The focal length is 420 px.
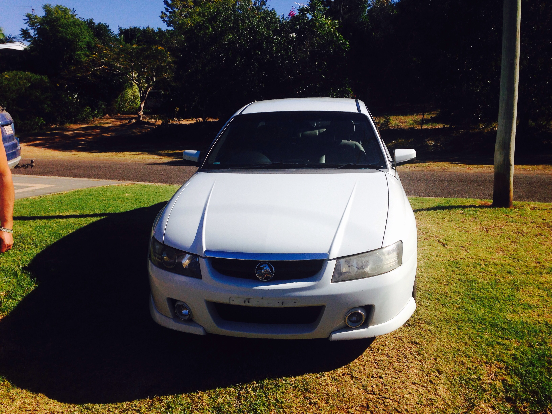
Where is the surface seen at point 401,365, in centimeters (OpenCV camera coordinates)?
(80, 102, 266)

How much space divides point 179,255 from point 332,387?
1.21 metres

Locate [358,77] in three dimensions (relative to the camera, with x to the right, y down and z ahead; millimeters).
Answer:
(4273, -6709, 21531)

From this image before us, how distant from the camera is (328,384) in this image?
250 cm

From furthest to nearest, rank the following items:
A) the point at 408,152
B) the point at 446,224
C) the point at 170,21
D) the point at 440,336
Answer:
the point at 170,21 → the point at 446,224 → the point at 408,152 → the point at 440,336

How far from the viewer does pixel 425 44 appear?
17078 millimetres

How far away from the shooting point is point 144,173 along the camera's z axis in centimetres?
1118

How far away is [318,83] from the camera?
18.4 m

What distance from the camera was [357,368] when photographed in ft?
8.70

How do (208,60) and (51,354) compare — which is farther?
(208,60)

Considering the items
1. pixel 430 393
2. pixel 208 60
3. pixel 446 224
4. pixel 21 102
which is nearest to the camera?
pixel 430 393

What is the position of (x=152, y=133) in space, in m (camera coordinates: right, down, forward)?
(-7.13, -4.25, 23.95)

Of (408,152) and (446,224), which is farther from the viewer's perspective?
(446,224)

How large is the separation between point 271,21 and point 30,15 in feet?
73.4

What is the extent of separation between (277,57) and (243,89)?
2.03 metres

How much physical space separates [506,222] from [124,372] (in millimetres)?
5245

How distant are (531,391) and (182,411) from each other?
198 centimetres

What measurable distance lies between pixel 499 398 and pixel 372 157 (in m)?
2.07

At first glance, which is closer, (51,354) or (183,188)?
(51,354)

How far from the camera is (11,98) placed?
24.3 meters

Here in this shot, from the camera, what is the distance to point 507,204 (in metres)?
6.47

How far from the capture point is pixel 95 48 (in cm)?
3011

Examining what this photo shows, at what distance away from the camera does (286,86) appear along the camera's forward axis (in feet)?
62.4
